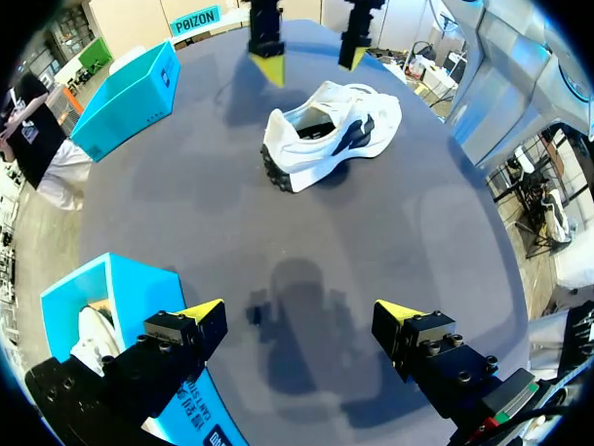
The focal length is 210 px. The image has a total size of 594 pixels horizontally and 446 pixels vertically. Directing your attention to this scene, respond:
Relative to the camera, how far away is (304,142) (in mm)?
247

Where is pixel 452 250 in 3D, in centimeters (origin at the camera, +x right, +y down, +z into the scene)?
(26.3, 4.6, 27.6)

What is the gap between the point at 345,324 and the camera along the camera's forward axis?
248 millimetres

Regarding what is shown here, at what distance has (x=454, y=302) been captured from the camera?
0.809ft

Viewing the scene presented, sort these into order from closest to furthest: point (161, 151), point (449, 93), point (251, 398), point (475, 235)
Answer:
1. point (251, 398)
2. point (475, 235)
3. point (161, 151)
4. point (449, 93)

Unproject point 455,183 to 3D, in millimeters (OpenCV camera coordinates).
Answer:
(316, -80, 320)

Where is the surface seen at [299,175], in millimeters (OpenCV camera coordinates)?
(4, -70, 299)

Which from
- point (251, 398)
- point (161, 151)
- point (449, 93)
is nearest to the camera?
point (251, 398)

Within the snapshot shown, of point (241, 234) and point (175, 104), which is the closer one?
point (241, 234)

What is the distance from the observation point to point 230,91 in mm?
420

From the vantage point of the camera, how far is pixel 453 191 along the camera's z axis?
314 mm

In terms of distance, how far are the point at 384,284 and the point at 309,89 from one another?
0.437 metres

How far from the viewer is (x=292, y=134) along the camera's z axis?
0.237 meters

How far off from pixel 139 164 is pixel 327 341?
504 millimetres

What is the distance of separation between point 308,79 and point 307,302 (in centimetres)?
49.5

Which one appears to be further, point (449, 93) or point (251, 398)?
point (449, 93)

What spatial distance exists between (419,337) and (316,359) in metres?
0.220

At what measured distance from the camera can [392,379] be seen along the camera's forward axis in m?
0.213

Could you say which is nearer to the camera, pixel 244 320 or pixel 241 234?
pixel 244 320

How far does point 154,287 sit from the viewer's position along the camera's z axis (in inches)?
7.97

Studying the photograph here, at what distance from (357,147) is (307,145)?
10.3 cm

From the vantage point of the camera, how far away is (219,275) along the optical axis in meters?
0.273

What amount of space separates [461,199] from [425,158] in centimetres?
11.1
